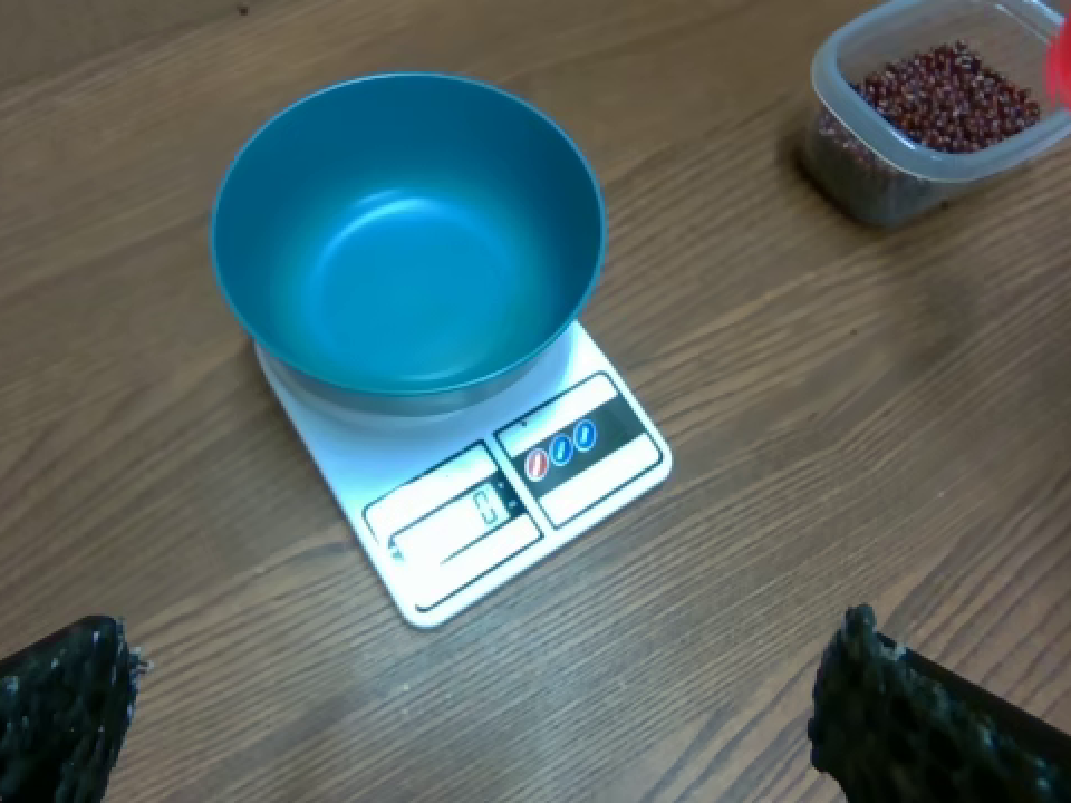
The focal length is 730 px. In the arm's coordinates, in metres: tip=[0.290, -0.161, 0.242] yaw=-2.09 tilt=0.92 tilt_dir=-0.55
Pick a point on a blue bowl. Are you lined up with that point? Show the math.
Blue bowl: at (407, 248)
Where the gripper would land if lowered vertically: (458, 730)
Gap right in the picture ≈ -0.033 m
Gap up in the picture ≈ 0.225 m
Picture right, in the arm's axes = (cos(yaw), sin(yaw)) = (cos(-2.09), sin(-2.09)) = (-0.496, -0.868)
Picture up, in the arm's axes = (-sin(yaw), cos(yaw)) = (0.868, -0.496)
Move = gap right × picture right + gap up × picture up = -0.033 × (-0.496, -0.868) + 0.225 × (0.868, -0.496) = (0.212, -0.083) m
New position = tip + move = (0.290, -0.161) + (0.212, -0.083) = (0.502, -0.244) m
Distance to move = √(0.212² + (-0.083)²) = 0.228 m
Lined up (within 0.02 m)? 0.228 ≥ 0.02, so no
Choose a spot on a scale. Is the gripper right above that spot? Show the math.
Scale: at (507, 502)
Where the gripper would land if lowered vertically: (458, 730)
Gap right in the picture ≈ 0.020 m
Gap up in the picture ≈ 0.099 m
Picture right, in the arm's axes = (cos(yaw), sin(yaw)) = (cos(-2.09), sin(-2.09)) = (-0.496, -0.868)
Picture up, in the arm's axes = (-sin(yaw), cos(yaw)) = (0.868, -0.496)
Move = gap right × picture right + gap up × picture up = 0.020 × (-0.496, -0.868) + 0.099 × (0.868, -0.496) = (0.076, -0.066) m
New position = tip + move = (0.290, -0.161) + (0.076, -0.066) = (0.366, -0.227) m
Distance to move = √(0.076² + (-0.066)²) = 0.101 m
Lined up (within 0.02 m)? 0.101 ≥ 0.02, so no
